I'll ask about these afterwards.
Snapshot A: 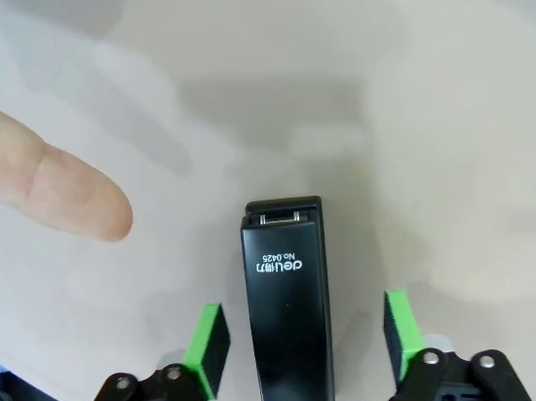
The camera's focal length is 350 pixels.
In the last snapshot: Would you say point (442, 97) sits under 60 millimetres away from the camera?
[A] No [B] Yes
A
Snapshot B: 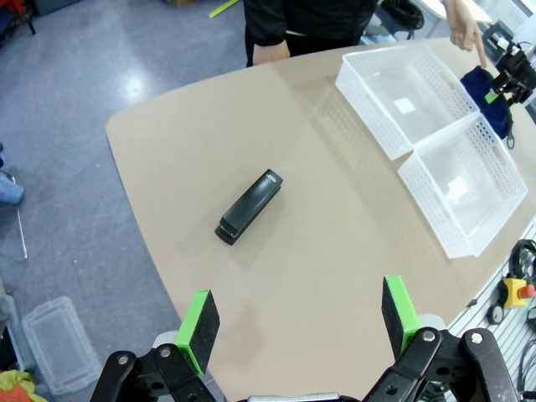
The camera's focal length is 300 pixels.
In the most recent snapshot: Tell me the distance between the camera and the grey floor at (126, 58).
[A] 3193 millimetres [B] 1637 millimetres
B
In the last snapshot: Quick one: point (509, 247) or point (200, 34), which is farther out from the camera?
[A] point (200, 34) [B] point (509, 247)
A
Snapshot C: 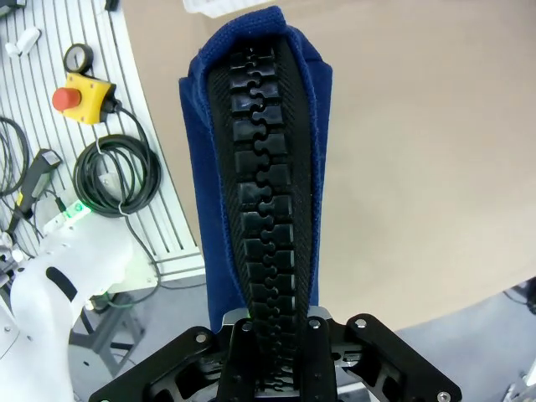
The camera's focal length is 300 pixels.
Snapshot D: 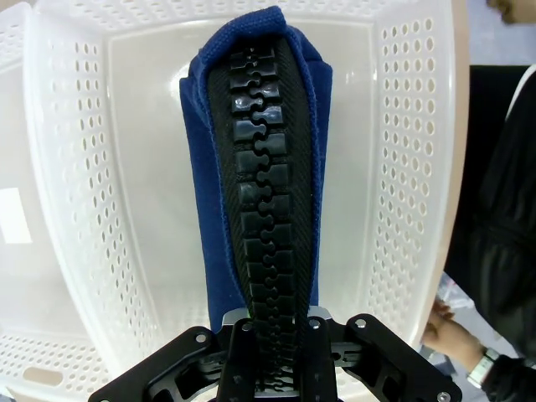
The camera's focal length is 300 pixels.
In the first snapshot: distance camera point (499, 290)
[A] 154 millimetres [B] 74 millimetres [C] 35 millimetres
A
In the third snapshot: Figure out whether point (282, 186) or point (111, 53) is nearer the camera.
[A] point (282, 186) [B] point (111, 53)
A
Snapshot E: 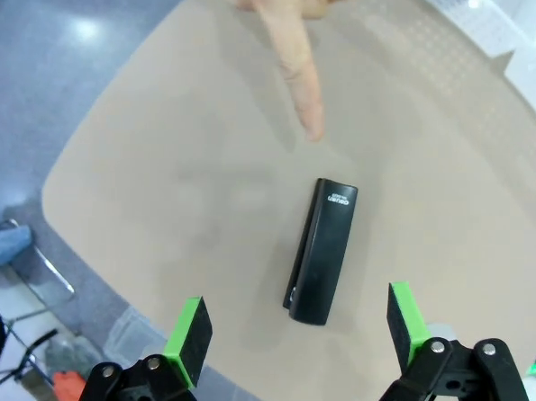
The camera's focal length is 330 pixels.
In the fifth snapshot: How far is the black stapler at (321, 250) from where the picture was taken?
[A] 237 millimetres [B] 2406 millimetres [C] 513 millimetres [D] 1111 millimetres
A
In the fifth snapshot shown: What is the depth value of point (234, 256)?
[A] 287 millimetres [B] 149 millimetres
A
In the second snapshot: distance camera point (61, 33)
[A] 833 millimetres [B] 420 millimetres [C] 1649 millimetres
C
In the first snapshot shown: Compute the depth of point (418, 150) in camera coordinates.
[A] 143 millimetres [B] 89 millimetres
A
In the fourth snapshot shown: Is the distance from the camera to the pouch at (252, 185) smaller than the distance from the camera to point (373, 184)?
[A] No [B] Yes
B
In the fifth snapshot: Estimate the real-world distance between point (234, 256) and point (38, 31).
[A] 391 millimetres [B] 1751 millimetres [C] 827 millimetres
B
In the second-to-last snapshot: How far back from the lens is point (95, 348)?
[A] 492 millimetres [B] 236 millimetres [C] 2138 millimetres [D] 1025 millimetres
B
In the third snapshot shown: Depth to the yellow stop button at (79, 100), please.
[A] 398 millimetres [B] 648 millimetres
A
